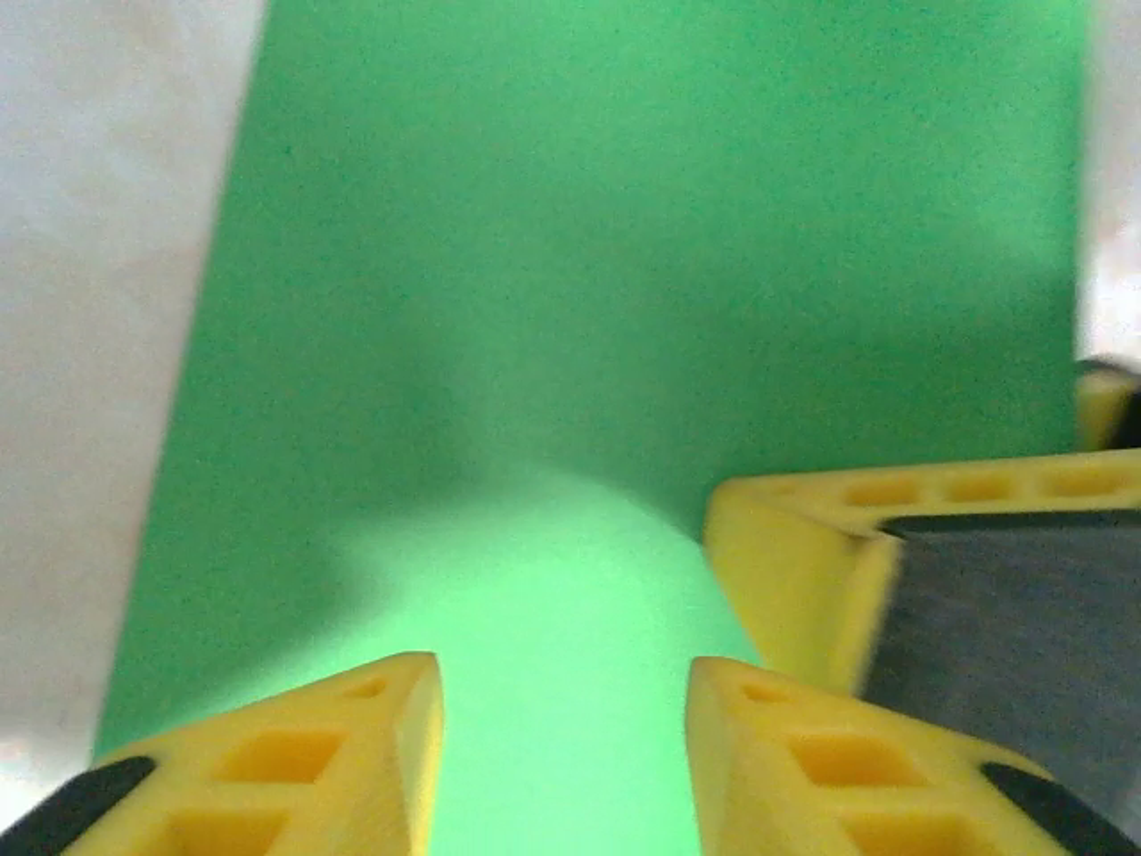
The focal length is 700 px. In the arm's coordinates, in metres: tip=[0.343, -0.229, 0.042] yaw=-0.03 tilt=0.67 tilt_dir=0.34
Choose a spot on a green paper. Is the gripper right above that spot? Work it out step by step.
Green paper: at (560, 266)
Where the gripper would land: (465, 611)
Error right in the image ≈ 0.017 m
Error up in the image ≈ 0.056 m
Image right, in the arm's axes = (cos(yaw), sin(yaw)) = (cos(-0.03), sin(-0.03)) = (1.000, -0.030)
Image up, in the arm's axes = (-sin(yaw), cos(yaw)) = (0.030, 1.000)
Move = error right × image right + error up × image up = 0.017 × (1.000, -0.030) + 0.056 × (0.030, 1.000) = (0.019, 0.055) m
New position = tip + move = (0.343, -0.229) + (0.019, 0.055) = (0.362, -0.174) m
Distance to move = √(0.019² + 0.055²) = 0.058 m
Lined up (within 0.02 m)? 0.058 ≥ 0.02, so no
